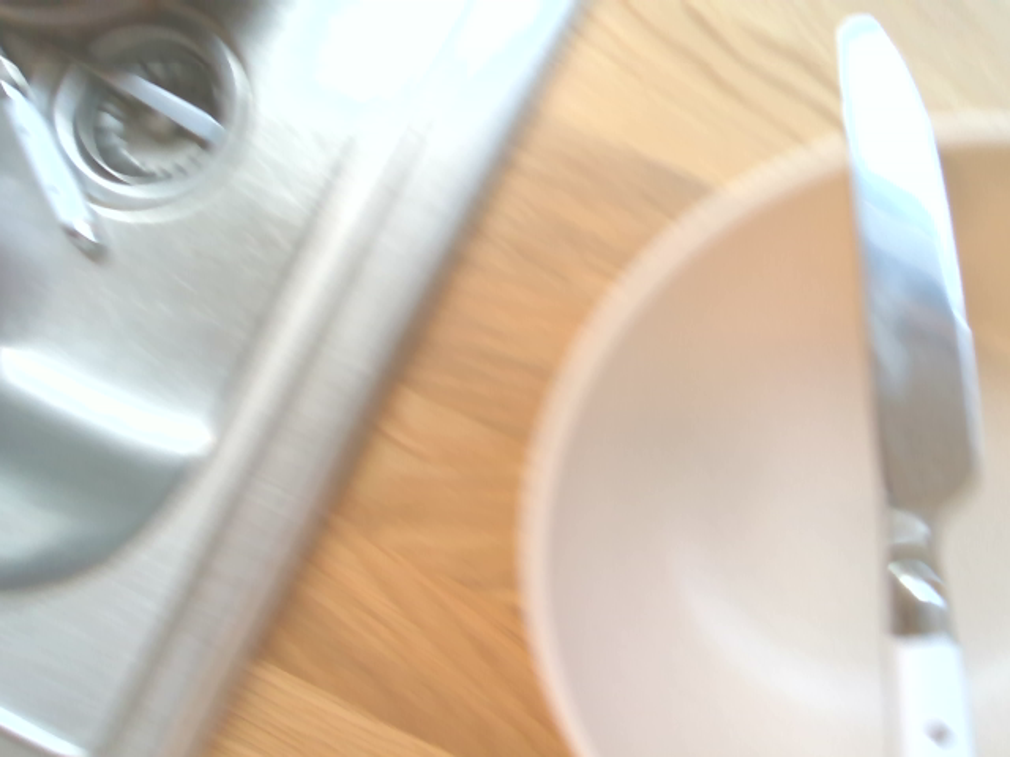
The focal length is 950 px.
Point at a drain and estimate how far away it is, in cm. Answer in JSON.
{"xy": [134, 156], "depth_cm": 53.1}
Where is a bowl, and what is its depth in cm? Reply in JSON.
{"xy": [703, 555], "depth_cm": 27.9}
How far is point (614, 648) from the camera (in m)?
0.251
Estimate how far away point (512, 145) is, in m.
0.297
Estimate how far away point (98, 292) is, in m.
0.523
